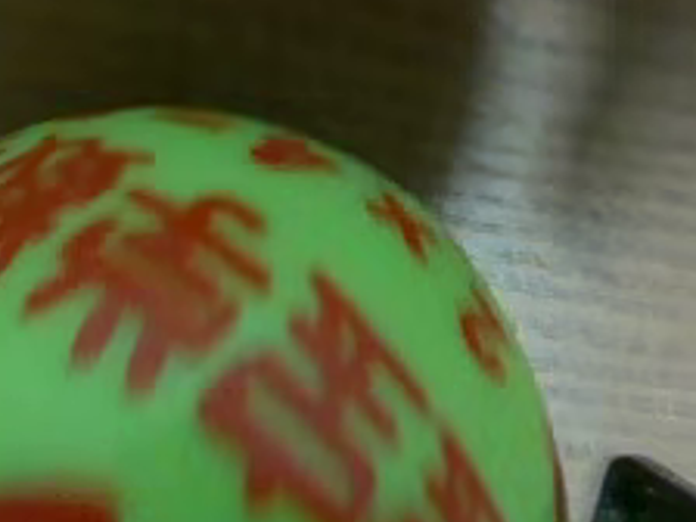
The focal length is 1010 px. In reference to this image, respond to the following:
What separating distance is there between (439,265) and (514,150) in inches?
1.35

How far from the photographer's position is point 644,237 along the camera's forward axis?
0.116m

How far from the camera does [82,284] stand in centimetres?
6.1

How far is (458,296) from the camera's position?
77 millimetres

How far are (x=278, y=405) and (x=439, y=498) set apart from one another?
0.039 feet

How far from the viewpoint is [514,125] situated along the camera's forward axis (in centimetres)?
10.6

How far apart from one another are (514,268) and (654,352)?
21 mm

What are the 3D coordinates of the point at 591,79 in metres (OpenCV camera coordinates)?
(0.024, -0.018, 0.104)

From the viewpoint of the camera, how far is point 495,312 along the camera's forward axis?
3.23 inches

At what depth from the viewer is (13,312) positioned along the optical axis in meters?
0.060

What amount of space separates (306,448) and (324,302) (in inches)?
0.39

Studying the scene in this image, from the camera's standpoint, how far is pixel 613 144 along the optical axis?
10.9 cm

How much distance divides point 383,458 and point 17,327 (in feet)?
0.076

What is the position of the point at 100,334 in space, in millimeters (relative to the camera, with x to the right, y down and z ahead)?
(-15, 4, 59)

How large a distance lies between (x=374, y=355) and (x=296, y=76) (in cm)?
4.3

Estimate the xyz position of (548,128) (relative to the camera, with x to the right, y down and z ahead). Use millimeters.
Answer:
(20, -14, 107)

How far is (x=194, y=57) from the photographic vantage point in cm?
9.7

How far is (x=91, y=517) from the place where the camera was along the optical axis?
0.055 m
